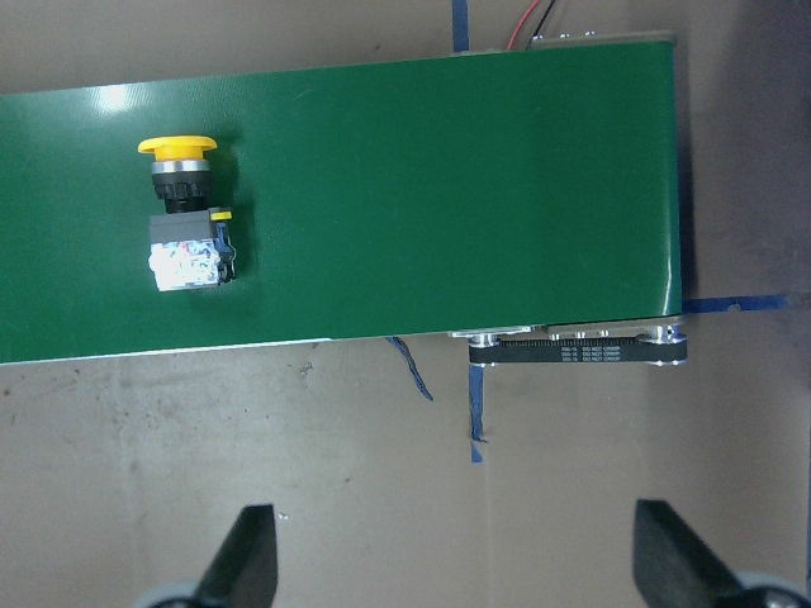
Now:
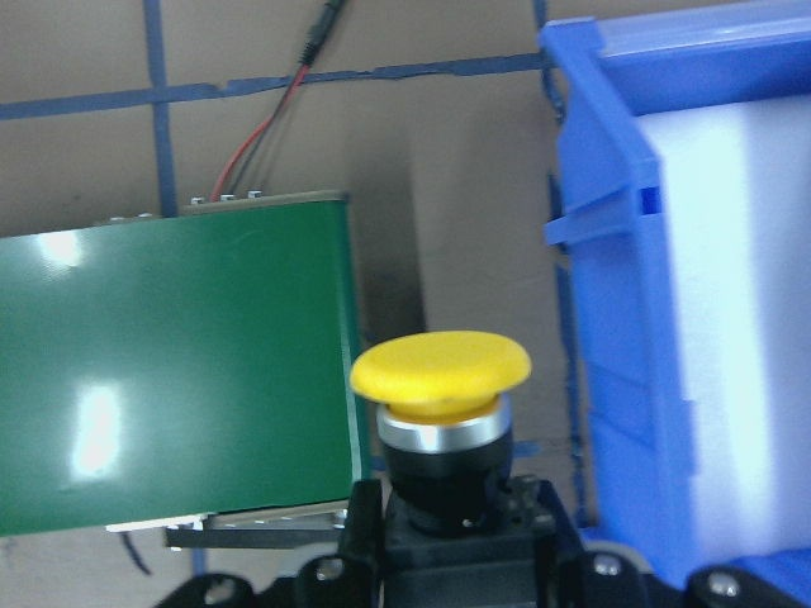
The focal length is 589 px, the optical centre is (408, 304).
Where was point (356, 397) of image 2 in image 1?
[673, 225]
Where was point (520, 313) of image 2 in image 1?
[776, 175]
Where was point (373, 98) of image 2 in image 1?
out of view
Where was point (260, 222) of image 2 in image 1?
[600, 60]
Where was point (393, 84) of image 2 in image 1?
out of view
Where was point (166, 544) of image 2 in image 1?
[469, 360]
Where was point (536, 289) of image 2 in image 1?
[793, 153]
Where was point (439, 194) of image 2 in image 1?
[711, 59]
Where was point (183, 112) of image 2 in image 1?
out of view
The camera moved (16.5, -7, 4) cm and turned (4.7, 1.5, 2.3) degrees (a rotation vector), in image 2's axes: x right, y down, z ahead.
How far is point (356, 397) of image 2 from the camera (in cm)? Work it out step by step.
Same point in image 1: (673, 225)
Lens distortion: small
With the camera's turn undone = (673, 225) rotated by (-4.7, -1.5, -2.3) degrees = (650, 264)
Disparity in x = 650 − 356 = 294 px
Pixels from centre = 650 − 408 = 242 px
Depth = (focal length × move right − pixels from centre × move ahead) / disparity = (589 × 16.5 − 242 × 4) / 294 = (9718.5 − 968) / 294 = 8750.5 / 294 = 29.8 cm
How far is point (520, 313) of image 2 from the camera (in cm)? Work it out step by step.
Same point in image 1: (776, 175)
Lens distortion: small
With the camera's turn undone = (776, 175) rotated by (-4.7, -1.5, -2.3) degrees = (745, 213)
Disparity in x = 745 − 520 = 225 px
Pixels from centre = 745 − 408 = 337 px
Depth = (focal length × move right − pixels from centre × move ahead) / disparity = (589 × 16.5 − 337 × 4) / 225 = (9718.5 − 1348) / 225 = 8370.5 / 225 = 37.2 cm
